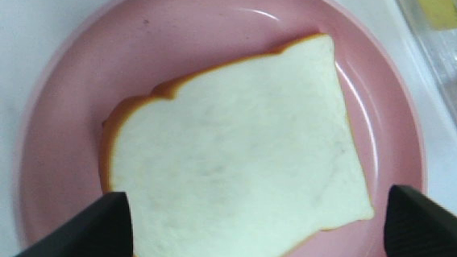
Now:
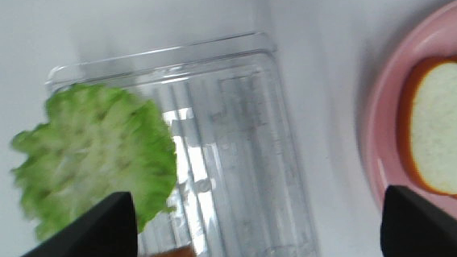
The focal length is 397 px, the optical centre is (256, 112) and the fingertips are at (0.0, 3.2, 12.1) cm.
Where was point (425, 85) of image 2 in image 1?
[121, 152]
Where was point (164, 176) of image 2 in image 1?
out of view
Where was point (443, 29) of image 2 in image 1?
[113, 59]
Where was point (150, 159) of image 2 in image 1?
out of view
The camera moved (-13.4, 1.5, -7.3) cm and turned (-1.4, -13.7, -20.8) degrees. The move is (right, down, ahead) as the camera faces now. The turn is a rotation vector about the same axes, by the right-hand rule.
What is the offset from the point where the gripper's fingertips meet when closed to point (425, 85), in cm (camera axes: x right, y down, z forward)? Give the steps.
Match in image 1: (121, 152)
Lens distortion: small
Corrected for the turn = (121, 152) rotated by (1.4, 13.7, 20.8) degrees = (216, 109)
Parallax in x = 216 − 425 = -209 px
Pixels from centre = 216 − 256 = -40 px
Depth = (focal length × move right − pixels from centre × move ahead) / parallax = (397 × (-13.4) − (-40) × (-7.3)) / (-209) = (-5319.8 − 292) / (-209) = -5611.8 / (-209) = 26.9 cm
Right of the camera = (x − centre x) × depth / focal length = (425 − 256) × 26.9 / 397 = 11.5 cm
Down from the camera = (y − centre y) × depth / focal length = (85 − 112) × 26.9 / 397 = -1.8 cm
Offset = (right, down, depth) − fingertips = (11.5, -1.8, 26.9) − (0.0, 3.2, 12.1) = (11.5, -5.0, 14.8) cm
Between the fingers? no
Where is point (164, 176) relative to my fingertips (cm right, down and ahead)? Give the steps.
Match in image 1: out of view, so can't triangulate
Estimated depth ≈ 27.7 cm
Right of the camera = (x − centre x) × depth / focal length = (164 − 256) × 27.7 / 397 = -6.4 cm
Down from the camera = (y − centre y) × depth / focal length = (176 − 112) × 27.7 / 397 = 4.5 cm
Offset = (right, down, depth) − fingertips = (-6.4, 4.5, 27.7) − (0.0, 3.2, 12.1) = (-6.4, 1.3, 15.6) cm
Between the fingers? no
